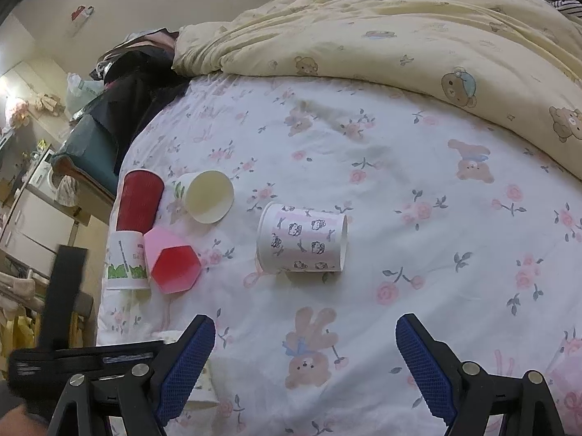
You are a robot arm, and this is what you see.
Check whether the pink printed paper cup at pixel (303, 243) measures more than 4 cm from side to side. Yes
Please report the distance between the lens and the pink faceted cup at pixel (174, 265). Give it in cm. 27.1 cm or so.
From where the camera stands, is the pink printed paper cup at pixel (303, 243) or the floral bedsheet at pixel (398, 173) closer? The pink printed paper cup.
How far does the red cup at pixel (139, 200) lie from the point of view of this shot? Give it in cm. Roughly 35.7 cm from the viewpoint.
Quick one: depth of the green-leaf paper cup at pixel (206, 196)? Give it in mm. About 305 mm.
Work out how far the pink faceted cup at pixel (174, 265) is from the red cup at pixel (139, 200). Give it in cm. They're about 18.4 cm apart.
